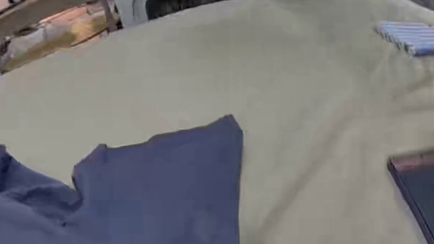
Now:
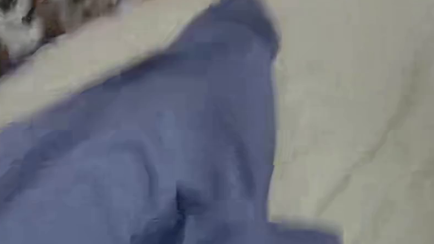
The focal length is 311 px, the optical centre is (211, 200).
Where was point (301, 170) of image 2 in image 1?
out of view
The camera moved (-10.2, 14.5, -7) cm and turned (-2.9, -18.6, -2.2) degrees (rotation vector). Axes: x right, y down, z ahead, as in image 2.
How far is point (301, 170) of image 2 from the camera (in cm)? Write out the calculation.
Same point in image 1: out of view, so can't triangulate
Depth by eye ≈ 28.2 cm
